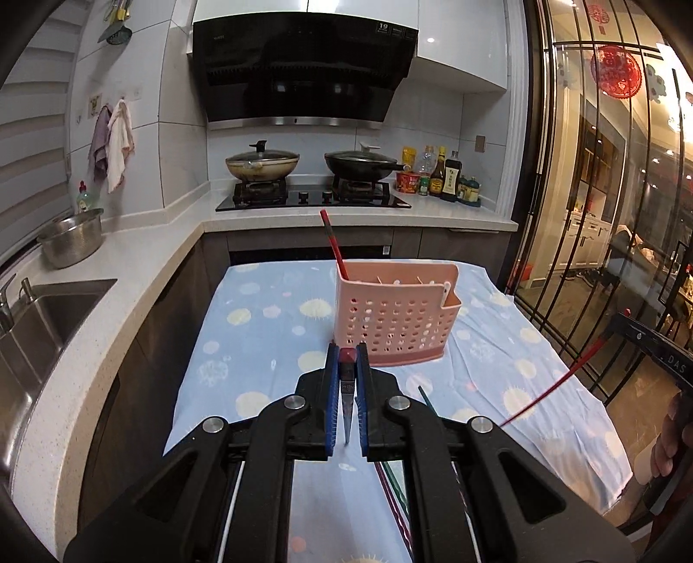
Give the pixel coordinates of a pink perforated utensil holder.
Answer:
(394, 315)
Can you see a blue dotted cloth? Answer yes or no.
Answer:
Yes
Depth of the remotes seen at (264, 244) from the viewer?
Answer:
Not in frame
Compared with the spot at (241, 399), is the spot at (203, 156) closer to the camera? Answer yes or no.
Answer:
No
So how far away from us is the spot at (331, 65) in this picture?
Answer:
31.8 inches
